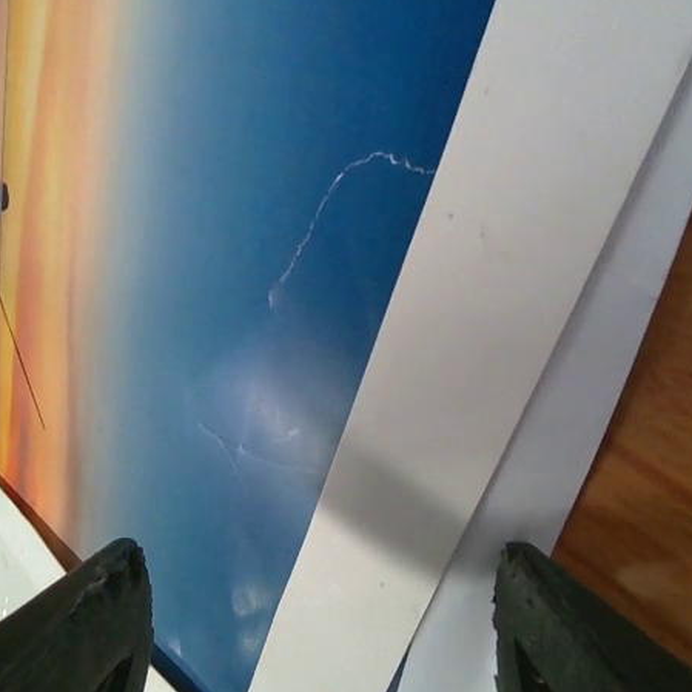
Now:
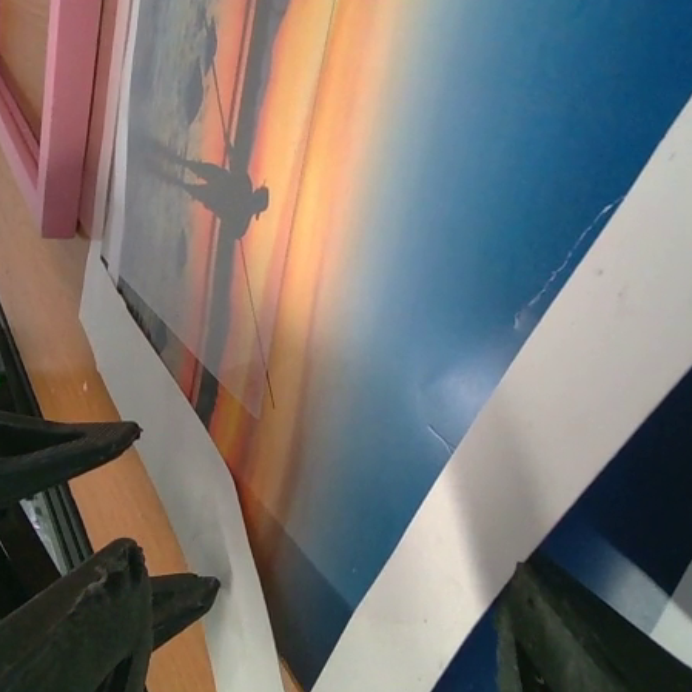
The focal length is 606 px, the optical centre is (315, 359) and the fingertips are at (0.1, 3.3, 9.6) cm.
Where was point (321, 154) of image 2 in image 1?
[57, 142]
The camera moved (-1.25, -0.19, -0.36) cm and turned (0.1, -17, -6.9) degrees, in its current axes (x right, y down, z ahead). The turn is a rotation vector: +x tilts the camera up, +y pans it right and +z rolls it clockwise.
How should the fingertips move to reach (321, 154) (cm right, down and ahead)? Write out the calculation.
In image 1: (57, 142)
Lens distortion: small
Corrected for the turn = (57, 142) rotated by (-0.1, 17, 6.9) degrees = (275, 141)
Parallax in x = 275 - 321 = -46 px
Pixels from centre = 275 - 315 = -40 px
Depth = (focal length × move right - pixels from centre × move ahead) / parallax = (606 × (-1.25) - (-40) × (-0.36)) / (-46) = (-757.5 - 14.4) / (-46) = -771.9 / (-46) = 16.8 cm
Right of the camera = (x - centre x) × depth / focal length = (321 - 315) × 16.8 / 606 = 0.2 cm
Down from the camera = (y - centre y) × depth / focal length = (154 - 359) × 16.8 / 606 = -5.7 cm
Offset = (right, down, depth) - fingertips = (0.2, -5.7, 16.8) - (0.1, 3.3, 9.6) = (0.1, -9.0, 7.2) cm
Between the fingers? no
